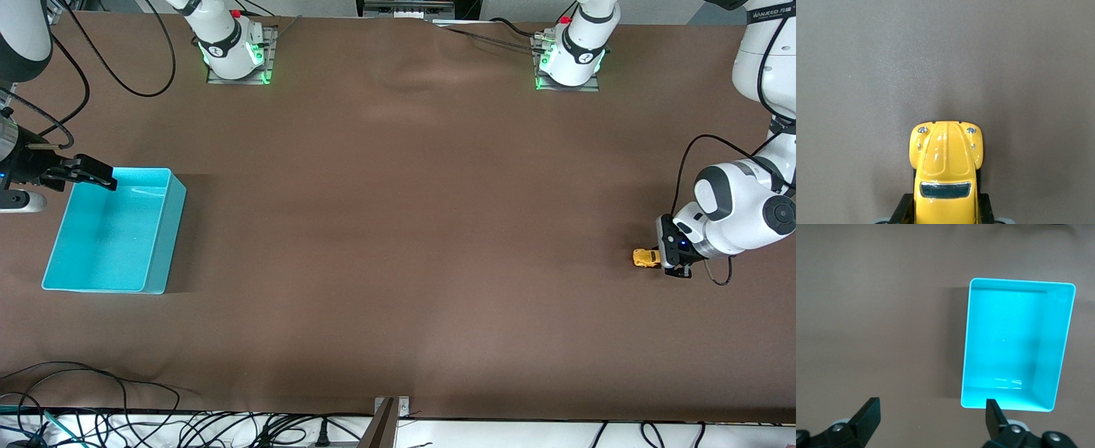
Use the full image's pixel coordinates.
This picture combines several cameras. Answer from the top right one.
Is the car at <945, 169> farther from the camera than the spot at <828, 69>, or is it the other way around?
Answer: the spot at <828, 69>
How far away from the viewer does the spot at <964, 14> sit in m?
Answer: 0.158 m
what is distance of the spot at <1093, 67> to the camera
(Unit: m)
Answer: 0.155 m
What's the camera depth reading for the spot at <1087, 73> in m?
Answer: 0.156 m
